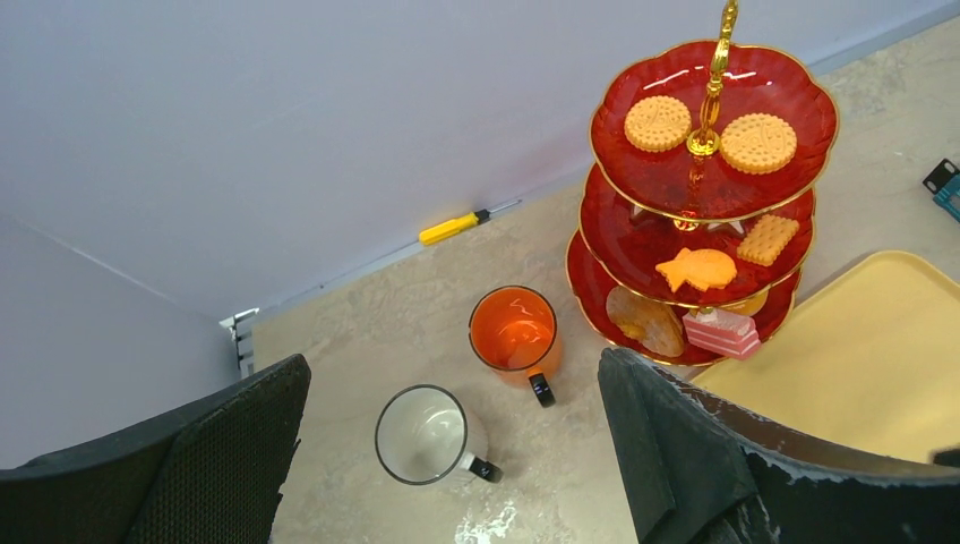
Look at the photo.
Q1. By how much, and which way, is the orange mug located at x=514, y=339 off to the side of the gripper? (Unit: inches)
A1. right 1.5 inches

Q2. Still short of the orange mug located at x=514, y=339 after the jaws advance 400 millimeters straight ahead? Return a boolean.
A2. false

